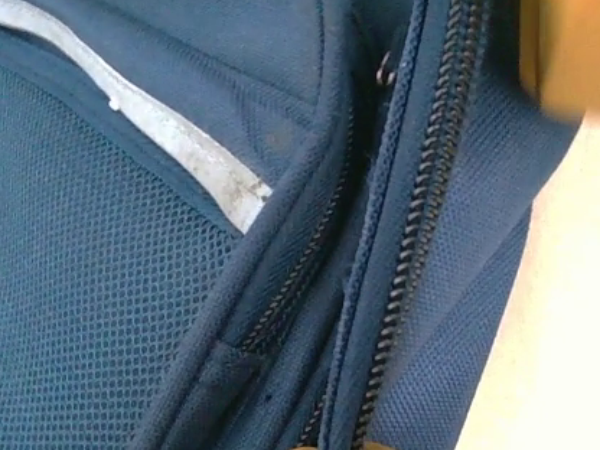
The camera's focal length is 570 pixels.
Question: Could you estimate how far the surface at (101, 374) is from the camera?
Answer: The surface at (101, 374) has a depth from the camera of 13.0 centimeters.

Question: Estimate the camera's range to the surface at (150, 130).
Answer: In camera coordinates, the surface at (150, 130) has a depth of 14.8 centimeters.

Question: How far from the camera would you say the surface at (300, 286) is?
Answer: Measured from the camera, the surface at (300, 286) is 11.3 centimeters away.

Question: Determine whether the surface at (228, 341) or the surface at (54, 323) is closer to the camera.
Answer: The nearer to the camera, of the surface at (228, 341) and the surface at (54, 323), is the surface at (228, 341).

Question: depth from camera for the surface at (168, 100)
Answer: Seen from the camera, the surface at (168, 100) lies at a depth of 14.8 centimeters.

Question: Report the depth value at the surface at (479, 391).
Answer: The depth of the surface at (479, 391) is 15.8 centimeters.

